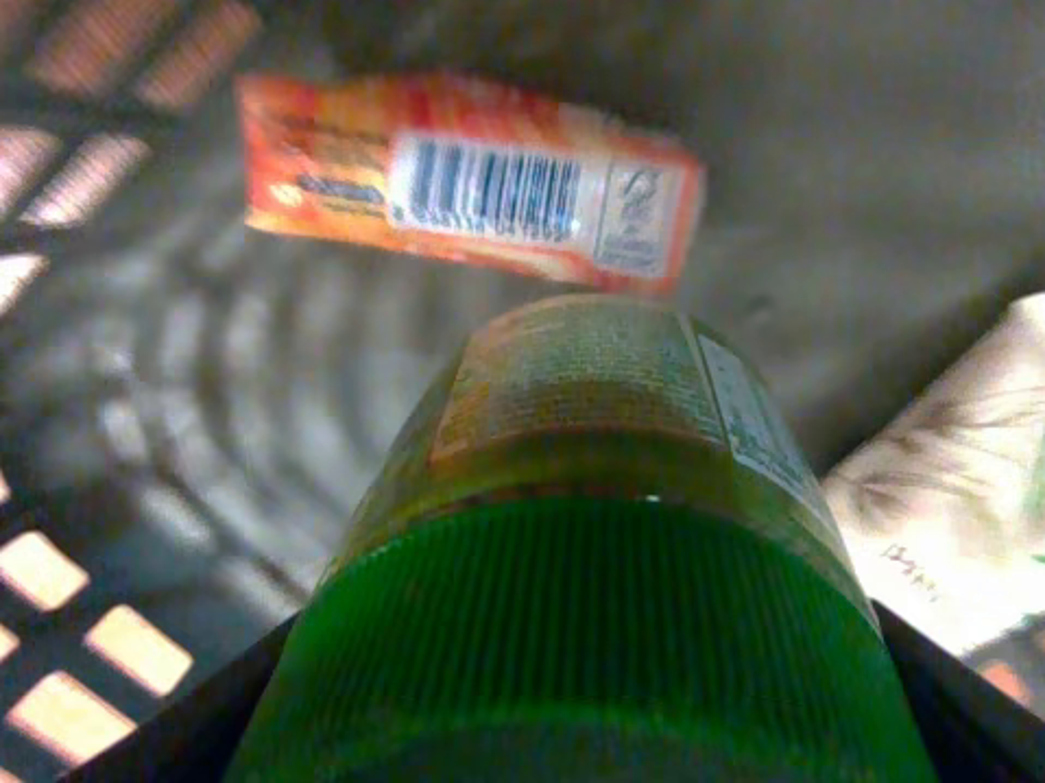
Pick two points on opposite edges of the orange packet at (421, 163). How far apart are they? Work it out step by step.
Real span ≈ 7.5 cm
Opposite edges: (243, 133), (699, 210)
Span in the image = √((699 − 243)² + (210 − 133)²) = 462 px
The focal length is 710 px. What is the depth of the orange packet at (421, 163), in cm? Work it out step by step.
Depth = focal length × real span / span in the image = 710 × 7.5 / 462 = 11.5 cm
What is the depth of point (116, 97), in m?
0.12
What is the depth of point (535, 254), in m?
0.12
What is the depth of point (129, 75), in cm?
12.3
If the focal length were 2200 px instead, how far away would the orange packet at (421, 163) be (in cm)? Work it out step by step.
Depth = focal length × real span / span in the image = 2200 × 7.5 / 462 = 35.7 cm
